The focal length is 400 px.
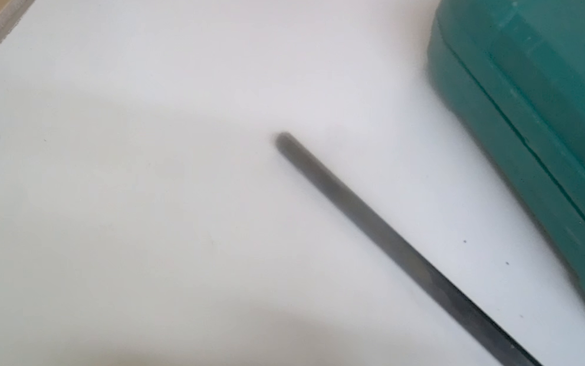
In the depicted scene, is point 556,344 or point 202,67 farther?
point 202,67

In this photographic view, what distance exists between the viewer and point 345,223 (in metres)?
0.178

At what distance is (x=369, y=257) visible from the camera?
169mm

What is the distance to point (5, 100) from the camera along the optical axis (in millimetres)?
213

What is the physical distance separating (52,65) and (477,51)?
22.7 cm

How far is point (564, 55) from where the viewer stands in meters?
0.168

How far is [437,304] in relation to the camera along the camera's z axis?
15.8 cm

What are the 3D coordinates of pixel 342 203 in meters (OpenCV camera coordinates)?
(0.022, 0.010, 0.183)

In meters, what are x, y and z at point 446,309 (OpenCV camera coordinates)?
(0.061, 0.048, 0.157)

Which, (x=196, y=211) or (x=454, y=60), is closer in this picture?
(x=196, y=211)

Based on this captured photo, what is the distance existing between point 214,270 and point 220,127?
0.252ft

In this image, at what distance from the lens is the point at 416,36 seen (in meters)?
0.262

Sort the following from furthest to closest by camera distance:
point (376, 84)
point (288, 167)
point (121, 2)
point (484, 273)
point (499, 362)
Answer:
point (121, 2)
point (376, 84)
point (288, 167)
point (484, 273)
point (499, 362)

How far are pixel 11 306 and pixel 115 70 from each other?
135 mm

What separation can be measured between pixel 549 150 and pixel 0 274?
0.227m

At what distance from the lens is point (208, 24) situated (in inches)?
10.21

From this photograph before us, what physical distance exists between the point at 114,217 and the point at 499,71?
18.0 cm

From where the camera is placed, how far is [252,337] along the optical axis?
146mm

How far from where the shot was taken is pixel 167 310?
150mm

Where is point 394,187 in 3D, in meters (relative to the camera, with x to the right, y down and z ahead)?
(0.047, 0.003, 0.192)

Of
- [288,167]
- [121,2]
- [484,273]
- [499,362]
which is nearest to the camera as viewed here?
[499,362]

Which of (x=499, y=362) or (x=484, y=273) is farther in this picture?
(x=484, y=273)

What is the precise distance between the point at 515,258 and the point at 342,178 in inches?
3.18
